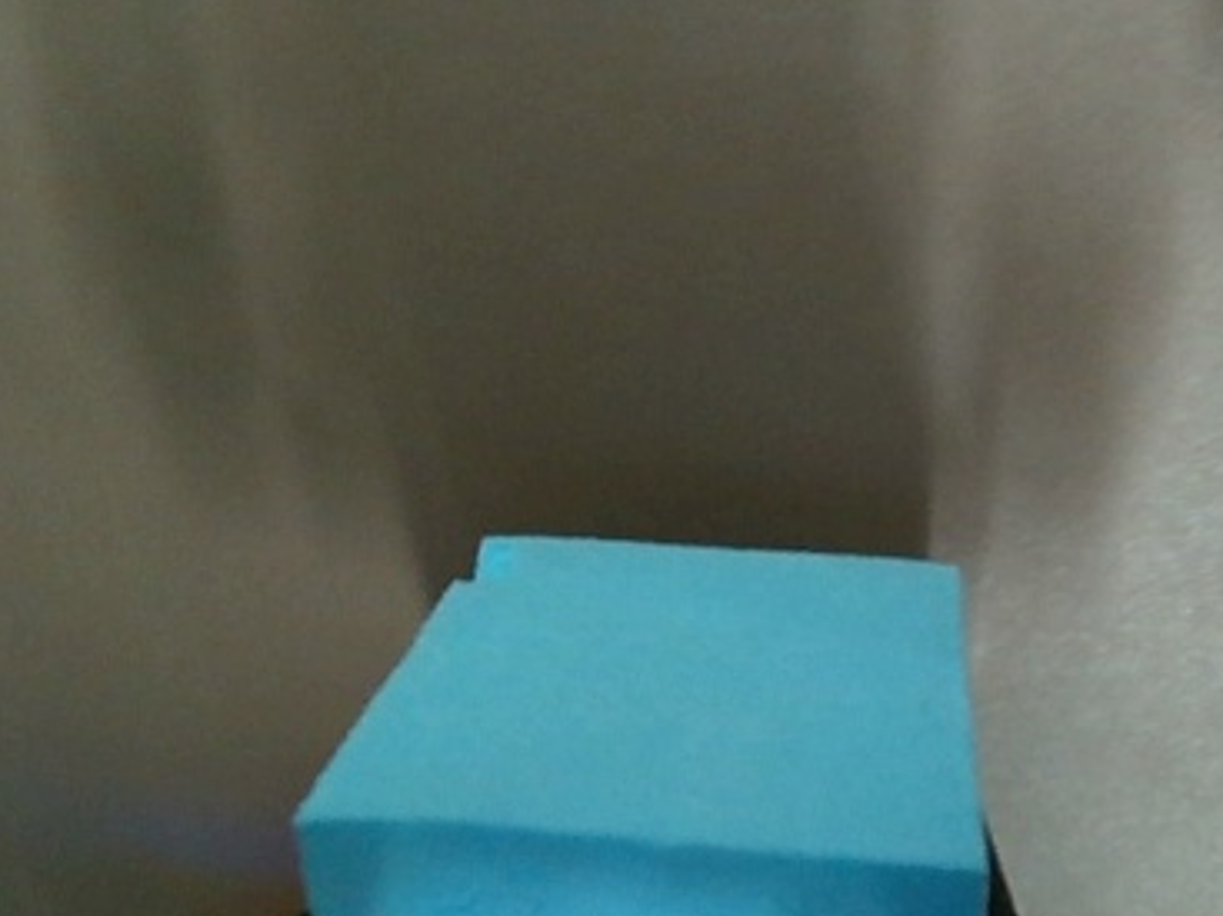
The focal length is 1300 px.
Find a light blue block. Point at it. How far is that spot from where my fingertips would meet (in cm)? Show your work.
Where the fingertips would meet: at (689, 908), depth ≈ 16.4 cm
Light blue block: at (644, 864), depth ≈ 11.2 cm
Ahead = object depth − fingertip depth = 11.2 − 16.4 = -5.2 cm
Right of the fingertips ≈ -0.1 cm
Down from the fingertips ≈ -2.4 cm
Total distance = √(ahead² + right² + down²) = √((-5.2)² + (-0.1)² + (-2.4)²) = 5.7 cm
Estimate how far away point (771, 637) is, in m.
0.14
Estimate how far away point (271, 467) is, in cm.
18.7
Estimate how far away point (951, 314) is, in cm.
16.5
